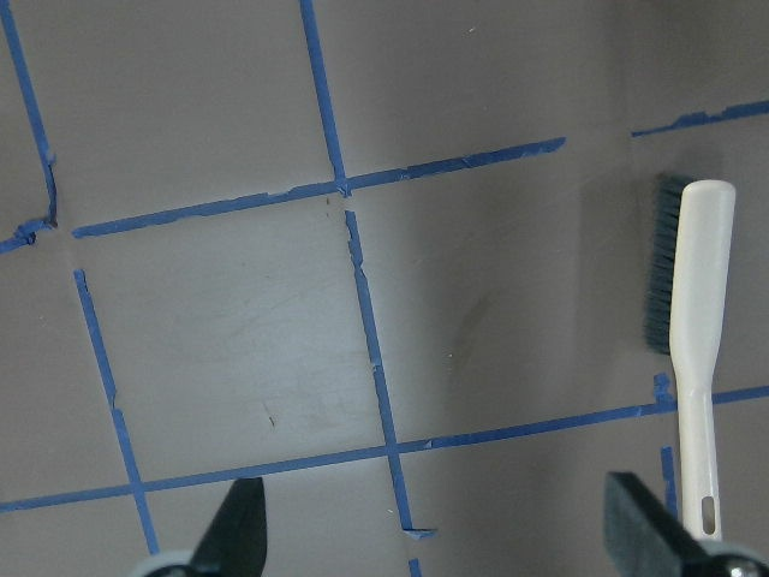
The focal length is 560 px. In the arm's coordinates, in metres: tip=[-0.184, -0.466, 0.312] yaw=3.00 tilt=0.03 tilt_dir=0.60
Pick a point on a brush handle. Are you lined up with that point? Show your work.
Brush handle: pixel (703, 239)
Going straight down, the gripper lands at: (414, 306)
Gap right in the image ≈ 0.211 m
Gap up in the image ≈ 0.055 m
Image right, in the arm's axes = (cos(yaw), sin(yaw)) = (cos(3.00), sin(3.00)) = (-0.990, 0.141)
Image up, in the arm's axes = (-sin(yaw), cos(yaw)) = (-0.141, -0.990)
Move = gap right × image right + gap up × image up = 0.211 × (-0.990, 0.141) + 0.055 × (-0.141, -0.990) = (-0.217, -0.025) m
Target = tip + move = (-0.184, -0.466) + (-0.217, -0.025) = (-0.401, -0.491) m
Length of the move = √((-0.217)² + (-0.025)²) = 0.218 m
Lined up (within 0.02 m)? 0.218 ≥ 0.02, so no
